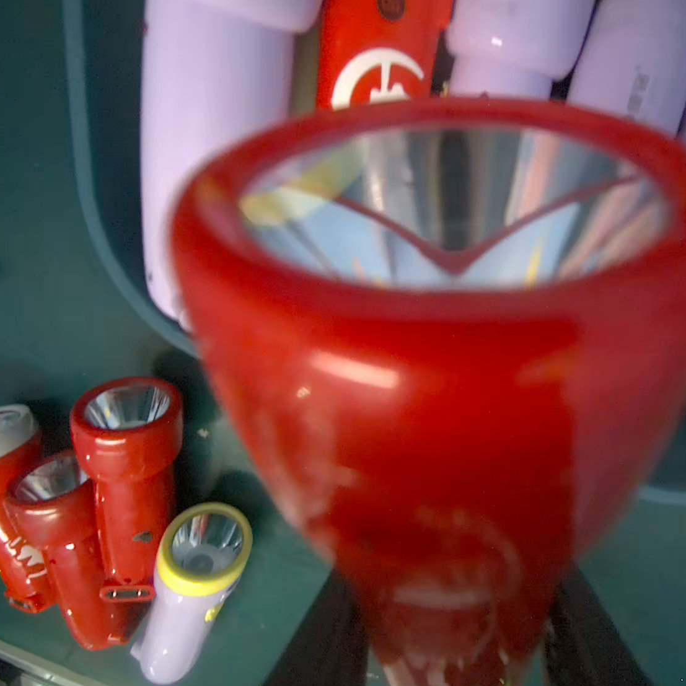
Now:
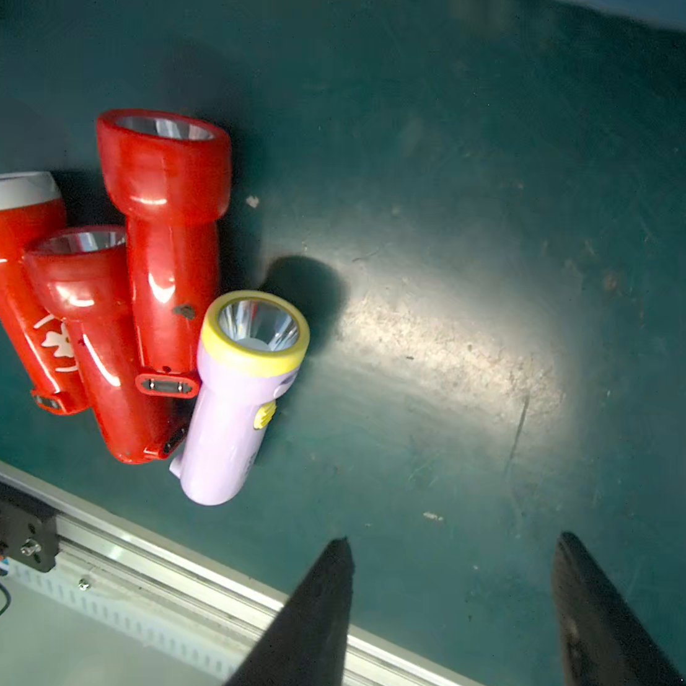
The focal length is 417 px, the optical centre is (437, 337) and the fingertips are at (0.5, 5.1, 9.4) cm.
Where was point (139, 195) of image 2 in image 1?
[102, 468]
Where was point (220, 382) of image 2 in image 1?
[171, 599]
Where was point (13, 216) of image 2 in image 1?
out of view
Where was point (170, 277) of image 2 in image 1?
[129, 516]
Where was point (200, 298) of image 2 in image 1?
[156, 524]
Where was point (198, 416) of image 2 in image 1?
[154, 614]
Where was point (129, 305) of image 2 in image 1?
[94, 532]
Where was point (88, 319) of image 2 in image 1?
[58, 544]
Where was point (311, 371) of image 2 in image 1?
[258, 559]
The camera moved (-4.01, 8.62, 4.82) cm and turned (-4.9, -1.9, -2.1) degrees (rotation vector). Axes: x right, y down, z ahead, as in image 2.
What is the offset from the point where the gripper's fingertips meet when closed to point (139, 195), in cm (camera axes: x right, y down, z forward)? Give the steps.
Same point in image 1: (102, 468)
Lens distortion: small, but non-square pixels can throw off triangulation
Depth by eye ~ 16.1 cm
Right of the camera ~ -11.5 cm
Down from the camera ~ -5.1 cm
From the fingertips = (right, down, depth) - fingertips = (-11.5, -5.1, 16.1) - (0.5, 5.1, 9.4) = (-12.0, -10.2, 6.7) cm
Would the fingertips close on that exact spot? no
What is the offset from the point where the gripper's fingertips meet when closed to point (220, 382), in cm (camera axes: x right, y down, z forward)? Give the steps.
Same point in image 1: (171, 599)
Lens distortion: small, but non-square pixels can throw off triangulation
Depth by eye ~ 18.7 cm
Right of the camera = (x - centre x) * depth / focal length = (220 - 437) * 18.7 / 417 = -9.7 cm
Down from the camera = (y - centre y) * depth / focal length = (382 - 337) * 18.7 / 417 = 2.0 cm
From the fingertips = (right, down, depth) - fingertips = (-9.7, 2.0, 18.7) - (0.5, 5.1, 9.4) = (-10.2, -3.1, 9.3) cm
Would the fingertips close on that exact spot? no
